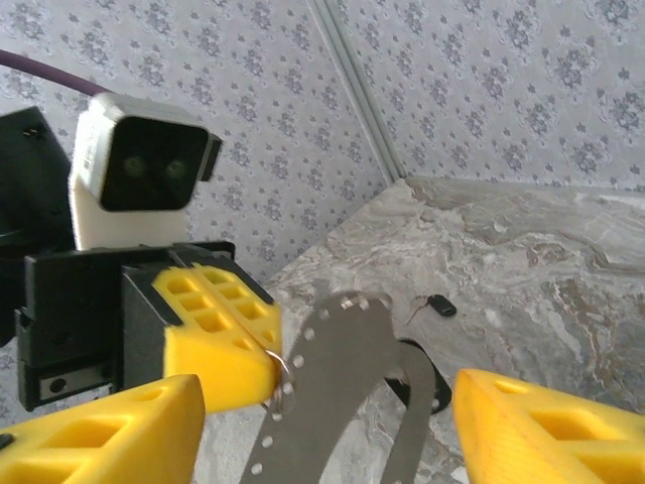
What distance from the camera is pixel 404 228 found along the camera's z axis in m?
0.703

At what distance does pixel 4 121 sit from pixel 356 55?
0.738 meters

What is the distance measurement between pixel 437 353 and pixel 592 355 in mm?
146

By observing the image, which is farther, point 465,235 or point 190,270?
point 465,235

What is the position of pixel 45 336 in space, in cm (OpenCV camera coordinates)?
(-10.7, 3.6, 15.0)

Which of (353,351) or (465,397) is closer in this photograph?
(465,397)

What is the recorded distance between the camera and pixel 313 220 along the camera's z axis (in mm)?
872

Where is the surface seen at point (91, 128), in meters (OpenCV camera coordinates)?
(-0.088, -0.043, 0.148)

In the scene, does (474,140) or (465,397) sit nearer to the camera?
(465,397)

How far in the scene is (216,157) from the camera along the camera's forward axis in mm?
188

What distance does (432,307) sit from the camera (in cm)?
50.1

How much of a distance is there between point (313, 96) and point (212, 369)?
771mm

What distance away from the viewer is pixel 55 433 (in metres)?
0.067

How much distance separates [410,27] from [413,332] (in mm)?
513

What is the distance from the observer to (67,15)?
0.597 m

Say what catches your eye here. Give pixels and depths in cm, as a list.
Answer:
- loose key (435, 306): 49.8 cm

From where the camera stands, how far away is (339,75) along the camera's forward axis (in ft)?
2.746

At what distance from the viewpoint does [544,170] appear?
0.626 m
